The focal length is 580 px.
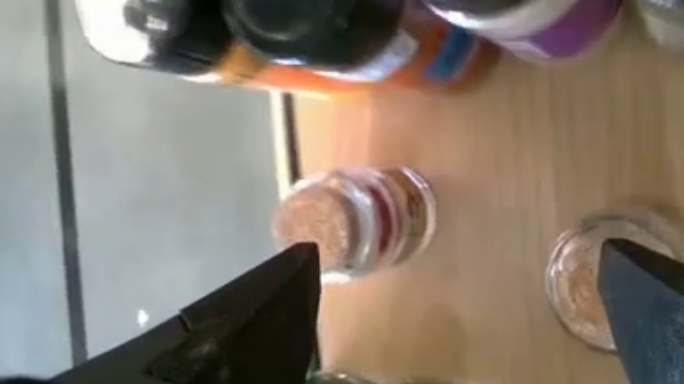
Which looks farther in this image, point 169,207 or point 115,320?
point 115,320

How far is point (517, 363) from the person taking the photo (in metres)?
0.217

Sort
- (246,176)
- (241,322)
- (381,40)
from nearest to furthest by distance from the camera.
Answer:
(241,322) → (381,40) → (246,176)

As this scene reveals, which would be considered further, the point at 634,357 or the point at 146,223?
the point at 146,223

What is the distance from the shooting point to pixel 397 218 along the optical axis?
0.666 feet

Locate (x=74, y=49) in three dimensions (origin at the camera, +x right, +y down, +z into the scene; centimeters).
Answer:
(-73.7, -39.9, 168.7)

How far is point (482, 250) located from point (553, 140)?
0.050 metres

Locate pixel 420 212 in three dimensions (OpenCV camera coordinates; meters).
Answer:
(0.030, 0.008, 0.218)

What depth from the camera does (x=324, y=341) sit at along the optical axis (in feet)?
0.875

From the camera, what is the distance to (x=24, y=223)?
1.880 meters

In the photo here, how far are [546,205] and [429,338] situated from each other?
0.073 metres

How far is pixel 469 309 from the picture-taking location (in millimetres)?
227

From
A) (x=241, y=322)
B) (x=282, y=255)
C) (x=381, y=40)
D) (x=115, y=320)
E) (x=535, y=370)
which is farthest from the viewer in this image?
(x=115, y=320)

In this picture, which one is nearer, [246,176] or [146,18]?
[146,18]

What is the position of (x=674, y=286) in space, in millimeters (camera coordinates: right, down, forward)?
(47, 13, 78)

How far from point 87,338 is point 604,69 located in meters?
1.812

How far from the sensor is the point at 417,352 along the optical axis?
0.789 ft

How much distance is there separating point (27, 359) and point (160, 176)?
0.842 meters

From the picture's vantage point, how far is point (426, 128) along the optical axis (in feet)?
0.754

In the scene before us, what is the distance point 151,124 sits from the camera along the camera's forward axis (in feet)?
5.059

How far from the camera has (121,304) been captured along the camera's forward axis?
5.450ft

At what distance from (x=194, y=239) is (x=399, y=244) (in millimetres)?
1339
